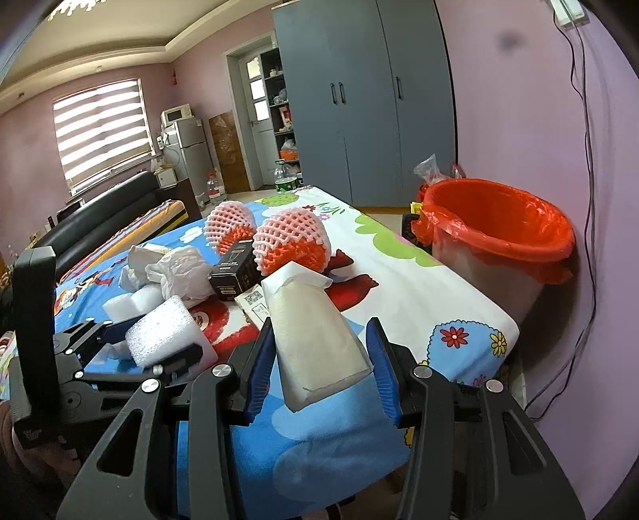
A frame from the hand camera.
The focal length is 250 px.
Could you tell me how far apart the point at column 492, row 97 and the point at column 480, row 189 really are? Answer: About 0.498 metres.
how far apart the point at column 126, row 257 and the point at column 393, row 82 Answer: About 1.749 metres.
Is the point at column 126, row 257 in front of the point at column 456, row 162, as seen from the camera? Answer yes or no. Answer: Yes.
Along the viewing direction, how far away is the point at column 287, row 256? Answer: About 0.241 metres.
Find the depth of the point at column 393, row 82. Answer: About 1.276 metres.
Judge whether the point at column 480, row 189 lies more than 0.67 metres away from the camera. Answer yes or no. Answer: No.
